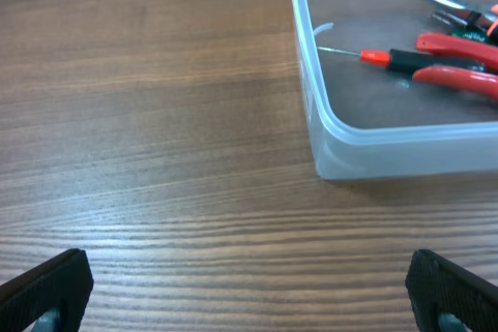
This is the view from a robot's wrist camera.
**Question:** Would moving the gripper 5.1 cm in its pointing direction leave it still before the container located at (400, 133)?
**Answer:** yep

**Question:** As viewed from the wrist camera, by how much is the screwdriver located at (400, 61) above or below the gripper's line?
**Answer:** up: 1.5 cm

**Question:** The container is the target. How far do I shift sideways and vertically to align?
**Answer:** right: 7.4 cm, up: 0.5 cm

